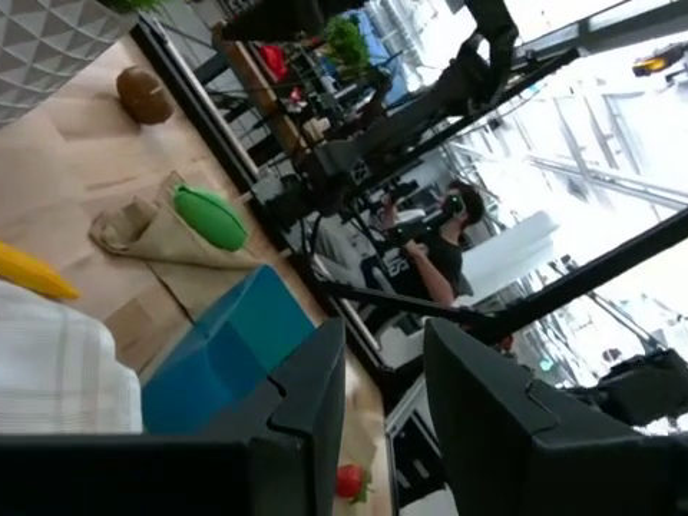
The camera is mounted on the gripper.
Question: Should the camera swing right or left to bring the yellow banana toward the centre of the view?
Answer: Left

Question: To close the horizontal gap between the yellow banana and the gripper by moving only the yellow banana, should it be shifted right or left?
Answer: Right

